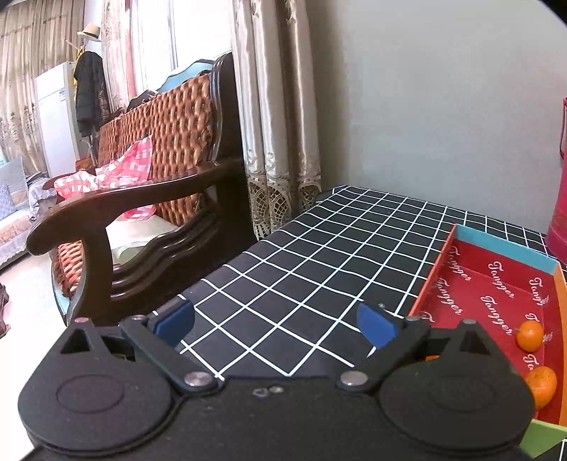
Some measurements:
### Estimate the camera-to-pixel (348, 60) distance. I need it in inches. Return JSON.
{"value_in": 19.3}

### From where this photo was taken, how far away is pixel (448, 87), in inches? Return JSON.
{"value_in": 15.0}

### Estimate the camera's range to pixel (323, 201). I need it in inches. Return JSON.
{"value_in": 20.8}

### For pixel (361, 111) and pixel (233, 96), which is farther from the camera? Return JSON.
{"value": "pixel (233, 96)"}

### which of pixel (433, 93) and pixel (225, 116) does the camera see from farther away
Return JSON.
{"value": "pixel (225, 116)"}

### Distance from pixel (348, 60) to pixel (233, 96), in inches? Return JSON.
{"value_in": 12.4}

